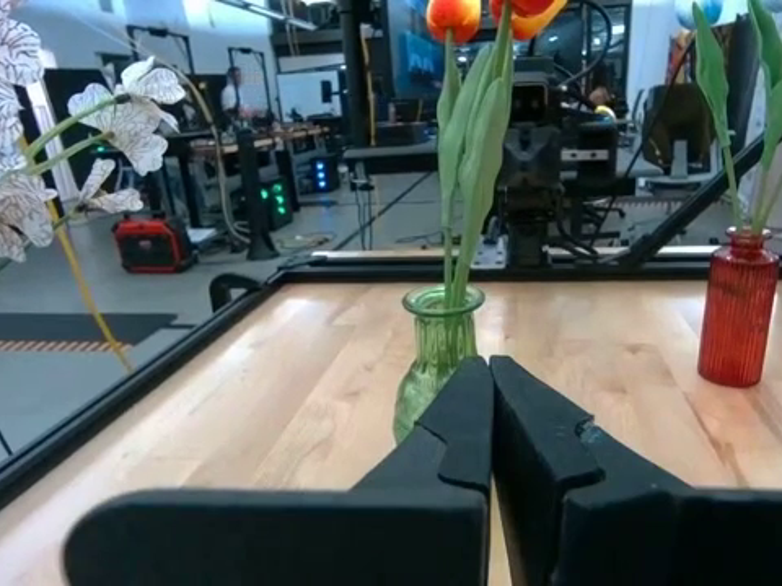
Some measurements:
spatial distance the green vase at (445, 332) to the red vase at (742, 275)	0.282 m
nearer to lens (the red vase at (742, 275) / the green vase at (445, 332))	the green vase
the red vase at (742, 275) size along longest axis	0.132 m
